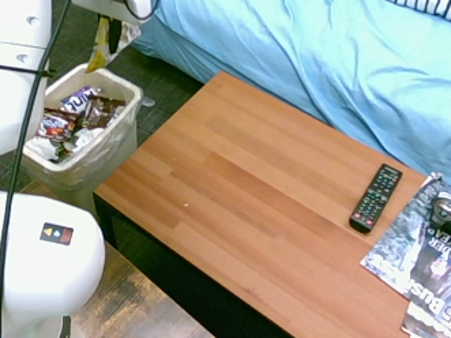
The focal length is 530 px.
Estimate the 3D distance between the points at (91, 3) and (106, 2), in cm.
4.7
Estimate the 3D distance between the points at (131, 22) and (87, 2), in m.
0.12
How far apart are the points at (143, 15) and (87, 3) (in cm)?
14.2
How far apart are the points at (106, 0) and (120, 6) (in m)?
0.04
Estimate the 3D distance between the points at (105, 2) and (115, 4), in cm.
2.7
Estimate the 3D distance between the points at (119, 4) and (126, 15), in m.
0.03
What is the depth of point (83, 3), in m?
1.15
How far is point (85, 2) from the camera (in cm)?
114.1
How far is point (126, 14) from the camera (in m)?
1.08
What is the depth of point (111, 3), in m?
1.09
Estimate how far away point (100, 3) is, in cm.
111.4
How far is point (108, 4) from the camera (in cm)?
110.1
